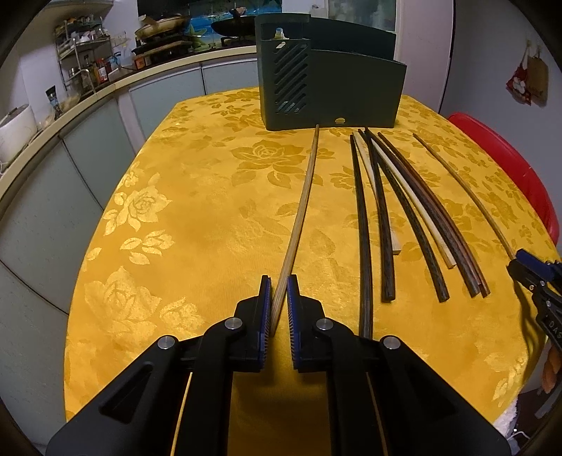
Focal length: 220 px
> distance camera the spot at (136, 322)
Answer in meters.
0.112 m.
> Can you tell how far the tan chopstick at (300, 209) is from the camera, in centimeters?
17.2 cm.
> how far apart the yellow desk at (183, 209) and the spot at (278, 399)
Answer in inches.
6.4 in.
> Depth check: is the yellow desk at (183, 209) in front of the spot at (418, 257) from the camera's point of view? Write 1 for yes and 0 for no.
0
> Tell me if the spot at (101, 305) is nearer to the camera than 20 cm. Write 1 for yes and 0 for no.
1
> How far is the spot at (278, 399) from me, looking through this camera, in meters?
0.088 m.
